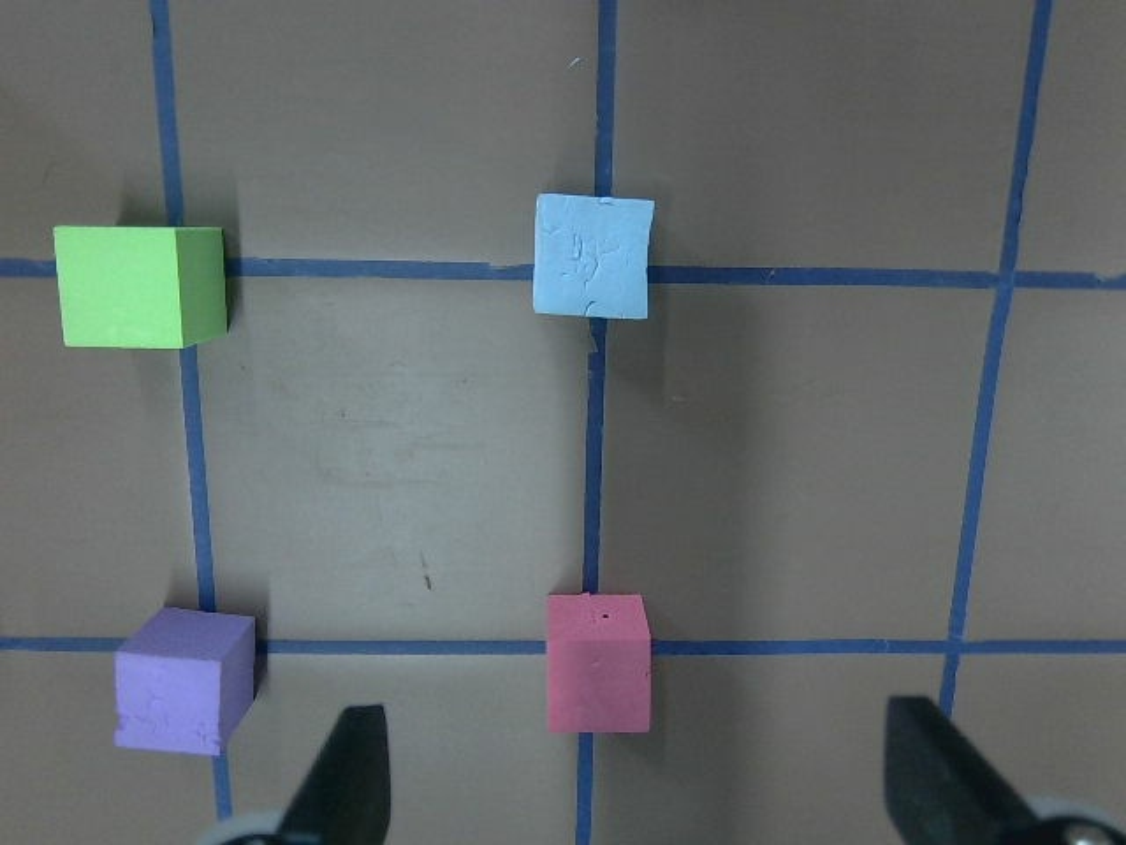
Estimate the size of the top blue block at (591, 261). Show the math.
Actual size ≈ 5.9 cm
Opposite edges: (588, 316), (595, 198)
Apparent size = √((595 − 588)² + (316 − 198)²) = 118 px
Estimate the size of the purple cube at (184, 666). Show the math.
Actual size ≈ 7.9 cm
Opposite edges: (177, 750), (190, 612)
Apparent size = √((190 − 177)² + (750 − 612)²) = 139 px
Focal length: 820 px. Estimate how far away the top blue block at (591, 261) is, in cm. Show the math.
Distance = focal length × actual size / apparent size = 820 × 5.9 / 118 = 41.0 cm
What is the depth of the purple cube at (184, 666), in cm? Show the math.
Distance = focal length × actual size / apparent size = 820 × 7.9 / 139 = 46.6 cm
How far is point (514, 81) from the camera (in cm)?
44.9
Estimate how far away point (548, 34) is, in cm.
44.5
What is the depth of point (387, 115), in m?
0.451
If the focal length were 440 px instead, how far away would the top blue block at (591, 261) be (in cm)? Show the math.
Distance = focal length × actual size / apparent size = 440 × 5.9 / 118 = 22.0 cm
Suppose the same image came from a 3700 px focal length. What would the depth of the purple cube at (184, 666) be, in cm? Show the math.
Distance = focal length × actual size / apparent size = 3700 × 7.9 / 139 = 210.3 cm
